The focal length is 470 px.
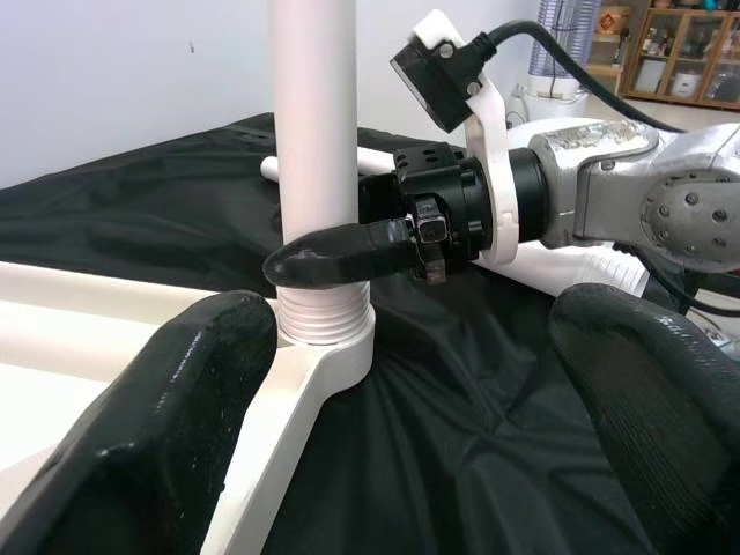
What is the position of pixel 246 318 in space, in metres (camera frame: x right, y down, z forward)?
(-0.024, 0.008, 0.087)

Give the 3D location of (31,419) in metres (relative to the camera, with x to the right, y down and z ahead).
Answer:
(-0.180, 0.076, 0.246)

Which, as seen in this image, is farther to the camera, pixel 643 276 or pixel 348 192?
pixel 643 276

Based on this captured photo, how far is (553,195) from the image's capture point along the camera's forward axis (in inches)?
9.05

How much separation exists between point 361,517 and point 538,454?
0.331 ft

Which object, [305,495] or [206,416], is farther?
[305,495]

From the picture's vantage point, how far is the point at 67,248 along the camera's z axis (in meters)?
0.439

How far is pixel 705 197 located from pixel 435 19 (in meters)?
0.137

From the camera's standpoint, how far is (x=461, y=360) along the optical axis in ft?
1.016

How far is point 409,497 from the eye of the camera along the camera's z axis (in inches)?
9.19

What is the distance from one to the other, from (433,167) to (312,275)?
78 mm

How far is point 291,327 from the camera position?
0.255 meters

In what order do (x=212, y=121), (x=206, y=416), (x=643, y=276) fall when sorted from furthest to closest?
1. (x=212, y=121)
2. (x=643, y=276)
3. (x=206, y=416)

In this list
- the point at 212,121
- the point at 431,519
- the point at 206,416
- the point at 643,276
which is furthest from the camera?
the point at 212,121

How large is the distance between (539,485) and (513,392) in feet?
0.196

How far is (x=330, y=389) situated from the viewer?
0.877ft

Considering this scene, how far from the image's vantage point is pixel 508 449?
25.6 cm

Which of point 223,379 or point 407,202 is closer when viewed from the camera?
point 223,379

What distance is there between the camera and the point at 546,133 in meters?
0.240

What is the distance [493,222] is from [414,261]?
0.143 ft

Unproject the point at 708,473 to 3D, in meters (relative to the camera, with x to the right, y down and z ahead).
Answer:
(0.043, 0.026, 0.060)

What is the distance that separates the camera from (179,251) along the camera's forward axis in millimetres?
432

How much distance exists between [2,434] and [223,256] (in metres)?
0.216
